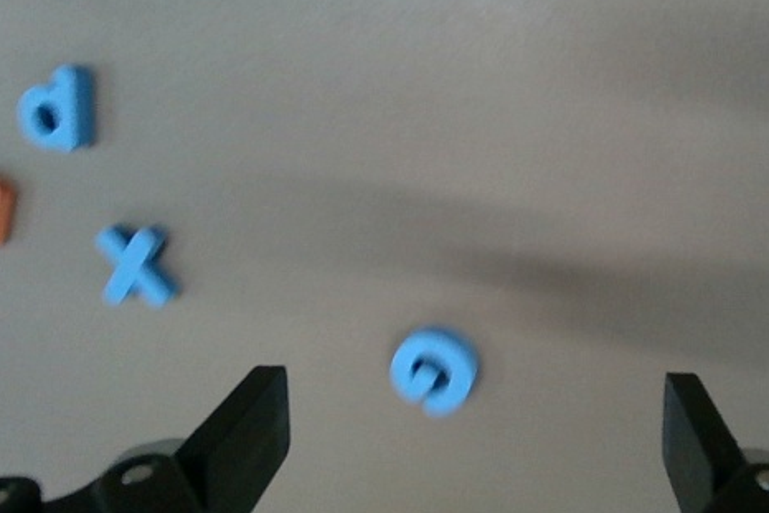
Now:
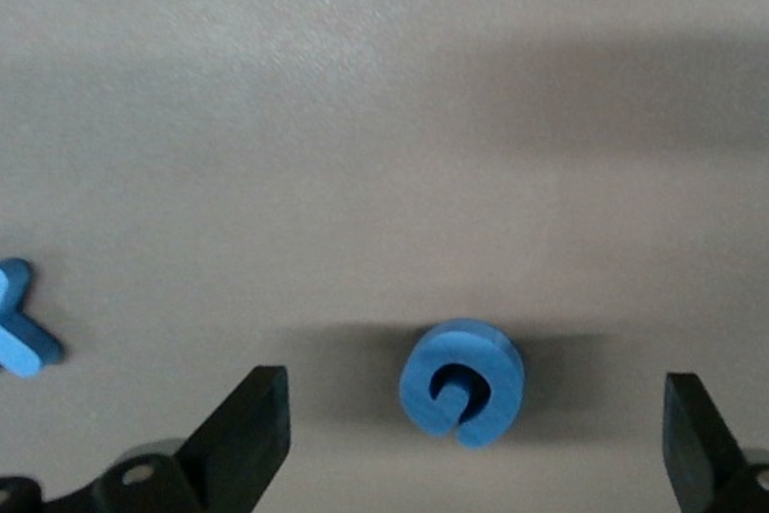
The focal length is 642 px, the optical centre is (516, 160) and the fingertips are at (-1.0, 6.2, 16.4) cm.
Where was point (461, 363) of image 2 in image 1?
[436, 356]
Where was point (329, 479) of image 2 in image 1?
[342, 435]
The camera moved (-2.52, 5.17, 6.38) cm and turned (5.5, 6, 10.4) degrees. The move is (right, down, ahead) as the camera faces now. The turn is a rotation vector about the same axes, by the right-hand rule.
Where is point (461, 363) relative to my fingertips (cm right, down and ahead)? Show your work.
In image 1: (436, 356)
Lens distortion: small
Corrected for the turn = (436, 356) rotated by (-5.5, -6, -10.4) degrees = (407, 447)
Parallax in y = 447 - 363 = 84 px
Pixels from centre = 447 - 160 = 287 px
Depth = (focal length × move down - pixels from centre × move ahead) / parallax = (642 × 5.17 - 287 × 6.38) / 84 = (3319.14 - 1831.06) / 84 = 1488.08 / 84 = 17.7 cm
Right of the camera = (x - centre x) × depth / focal length = (461 - 516) × 17.7 / 642 = -1.5 cm
Down from the camera = (y - centre y) × depth / focal length = (363 - 160) × 17.7 / 642 = 5.6 cm
From the fingertips = (right, down, depth) - fingertips = (-1.5, 5.6, 17.7) - (-1.0, 6.2, 16.4) = (-0.5, -0.6, 1.3) cm
Between the fingers? maybe
